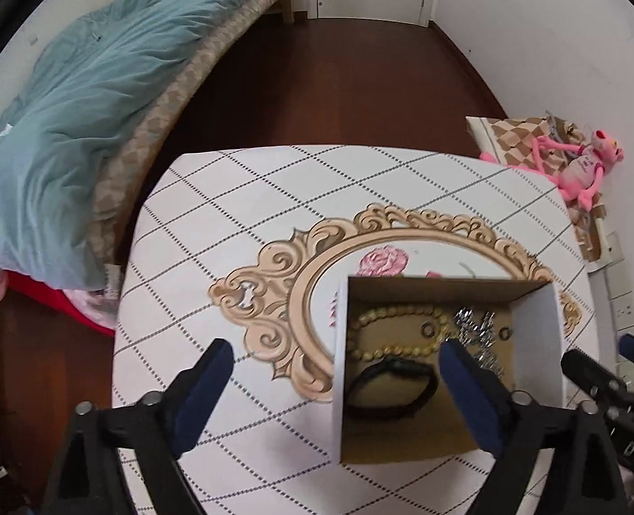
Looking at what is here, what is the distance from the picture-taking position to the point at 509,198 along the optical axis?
272mm

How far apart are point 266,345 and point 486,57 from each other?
1.558 m

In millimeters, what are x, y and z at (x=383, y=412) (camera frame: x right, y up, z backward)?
(51, -123, -188)

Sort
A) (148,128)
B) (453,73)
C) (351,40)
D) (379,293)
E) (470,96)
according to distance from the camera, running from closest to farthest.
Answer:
(379,293), (148,128), (470,96), (453,73), (351,40)

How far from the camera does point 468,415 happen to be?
0.074 metres

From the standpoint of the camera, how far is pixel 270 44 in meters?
1.315

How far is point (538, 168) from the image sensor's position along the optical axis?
1.816ft

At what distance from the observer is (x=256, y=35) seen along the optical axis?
1.403 metres

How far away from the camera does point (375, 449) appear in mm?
150

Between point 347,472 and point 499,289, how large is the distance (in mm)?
197

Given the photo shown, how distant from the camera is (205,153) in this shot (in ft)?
1.044

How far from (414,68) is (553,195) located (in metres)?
1.297

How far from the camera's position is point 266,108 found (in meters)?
1.014

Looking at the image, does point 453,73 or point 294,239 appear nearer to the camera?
point 294,239

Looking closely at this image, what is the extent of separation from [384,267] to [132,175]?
42.0 cm

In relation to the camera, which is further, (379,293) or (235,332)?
(235,332)

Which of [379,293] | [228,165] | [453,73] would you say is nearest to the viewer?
[379,293]

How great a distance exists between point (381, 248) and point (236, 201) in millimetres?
159

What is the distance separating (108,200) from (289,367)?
14.58 inches

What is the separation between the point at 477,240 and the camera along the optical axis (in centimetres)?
25.3

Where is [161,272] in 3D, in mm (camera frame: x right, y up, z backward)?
(-164, -15, -255)

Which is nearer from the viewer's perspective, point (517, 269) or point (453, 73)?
point (517, 269)

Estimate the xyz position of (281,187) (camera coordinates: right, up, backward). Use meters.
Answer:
(-0.038, 0.075, -0.287)
